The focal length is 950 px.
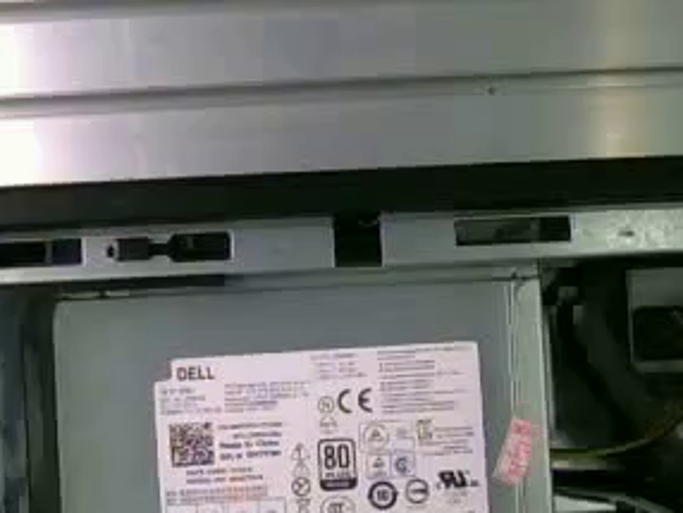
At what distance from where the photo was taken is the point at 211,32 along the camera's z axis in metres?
0.392

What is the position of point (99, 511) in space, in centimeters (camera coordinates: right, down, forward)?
(-5.7, 6.0, 21.6)

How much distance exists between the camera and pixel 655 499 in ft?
1.189

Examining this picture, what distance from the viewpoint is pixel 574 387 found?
376 mm

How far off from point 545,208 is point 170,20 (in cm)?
22.4

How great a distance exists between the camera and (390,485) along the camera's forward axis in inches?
8.70

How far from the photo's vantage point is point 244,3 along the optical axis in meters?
0.394

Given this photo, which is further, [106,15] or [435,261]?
[106,15]

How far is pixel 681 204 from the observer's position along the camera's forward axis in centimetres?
22.3

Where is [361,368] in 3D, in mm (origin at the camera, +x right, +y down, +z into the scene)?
(5, 27, 223)

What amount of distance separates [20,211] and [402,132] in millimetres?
210

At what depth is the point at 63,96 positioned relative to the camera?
385mm

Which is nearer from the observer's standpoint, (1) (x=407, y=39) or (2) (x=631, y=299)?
(2) (x=631, y=299)

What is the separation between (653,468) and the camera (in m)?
0.372

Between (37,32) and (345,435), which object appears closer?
(345,435)

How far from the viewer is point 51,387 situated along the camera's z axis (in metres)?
0.217

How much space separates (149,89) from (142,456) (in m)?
0.207

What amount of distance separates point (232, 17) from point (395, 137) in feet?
0.269

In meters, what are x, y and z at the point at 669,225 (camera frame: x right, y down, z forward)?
(0.075, -0.007, 0.223)

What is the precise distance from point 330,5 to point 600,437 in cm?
20.5
